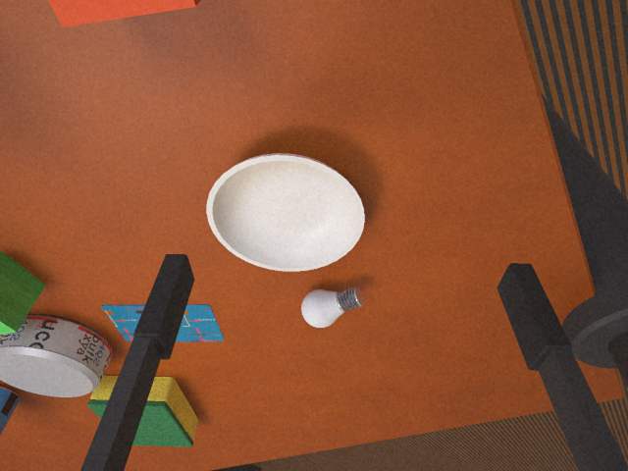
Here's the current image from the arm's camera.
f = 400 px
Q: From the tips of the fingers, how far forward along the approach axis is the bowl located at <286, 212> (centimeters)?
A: 8.1 cm more.
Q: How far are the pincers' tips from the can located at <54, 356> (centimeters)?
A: 27.3 cm away.
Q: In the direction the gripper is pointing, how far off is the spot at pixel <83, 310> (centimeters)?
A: It's 8.9 cm.
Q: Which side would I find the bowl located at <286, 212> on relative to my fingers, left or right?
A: left
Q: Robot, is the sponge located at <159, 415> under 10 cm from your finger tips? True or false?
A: False
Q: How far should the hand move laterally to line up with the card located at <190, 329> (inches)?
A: Around 4.5 in to the left.
